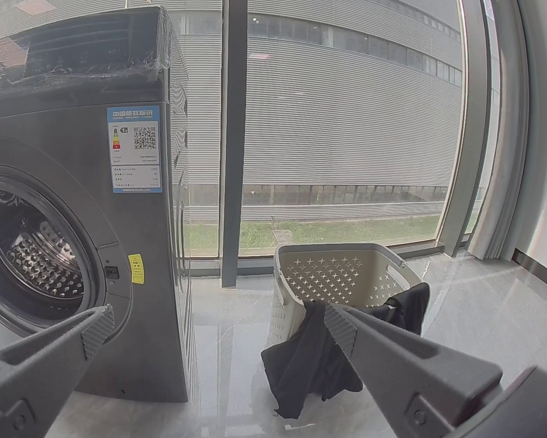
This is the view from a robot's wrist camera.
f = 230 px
Query: How far is the surface at (277,192) away from the surface at (240,130) (cm)?
Result: 38.4
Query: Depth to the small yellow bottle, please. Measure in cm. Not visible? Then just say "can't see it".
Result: can't see it
Query: So how far is the surface at (335,29) from the surface at (230,29) (cm)?
Result: 52.5
Query: What's farther from the viewpoint: the drum or the surface at (246,222)? Not visible? Then just say "can't see it".
Result: surface at (246,222)
Query: The cream laundry basket at (342,269) to the surface at (188,382), how far (cm)? Not visible? Then just say "can't see it".
Result: 56.9
